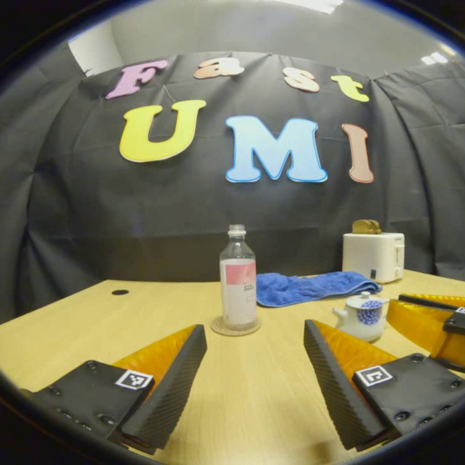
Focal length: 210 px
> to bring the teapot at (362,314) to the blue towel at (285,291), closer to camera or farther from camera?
Farther
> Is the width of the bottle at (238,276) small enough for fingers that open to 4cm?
Nope
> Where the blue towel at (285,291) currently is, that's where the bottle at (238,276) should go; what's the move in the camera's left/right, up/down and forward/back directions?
Right by 12cm / down by 10cm / forward by 20cm
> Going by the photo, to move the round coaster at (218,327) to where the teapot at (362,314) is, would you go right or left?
Right
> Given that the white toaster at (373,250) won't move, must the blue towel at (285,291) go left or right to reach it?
Right
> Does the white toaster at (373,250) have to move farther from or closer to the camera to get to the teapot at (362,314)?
Closer
